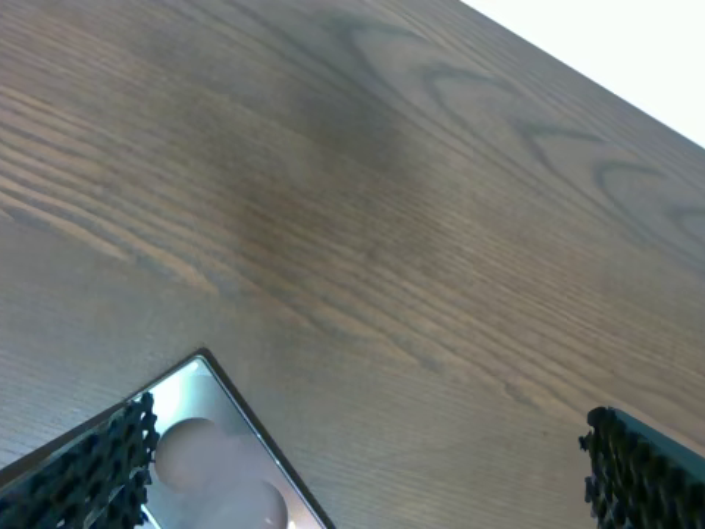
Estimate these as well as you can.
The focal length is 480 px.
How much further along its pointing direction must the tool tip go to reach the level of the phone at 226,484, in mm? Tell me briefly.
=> The axial distance from the jaws to the phone at 226,484 is 141 mm.
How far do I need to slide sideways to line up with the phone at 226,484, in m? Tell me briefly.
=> The left/right gap between the gripper fingers and the phone at 226,484 measures 0.10 m left.
